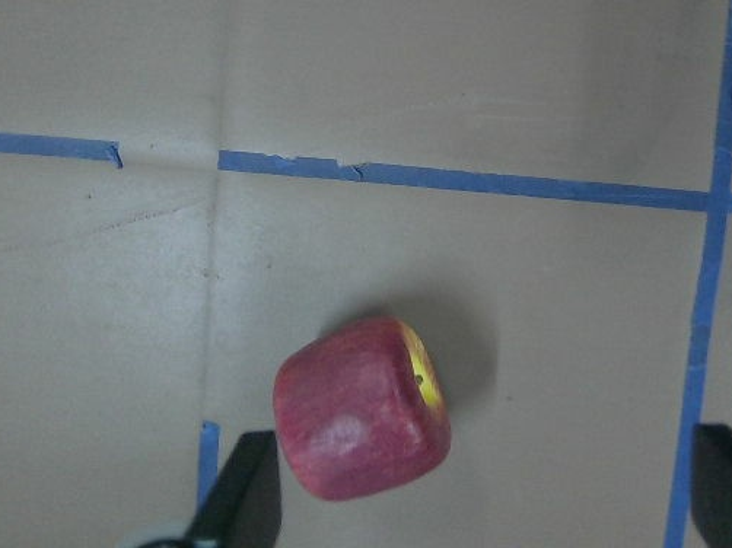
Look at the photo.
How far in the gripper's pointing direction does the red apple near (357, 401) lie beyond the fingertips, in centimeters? About 11.9 cm along the axis.
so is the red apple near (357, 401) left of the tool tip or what yes
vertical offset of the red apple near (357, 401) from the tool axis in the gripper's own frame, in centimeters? Move the gripper 4.0 cm down.
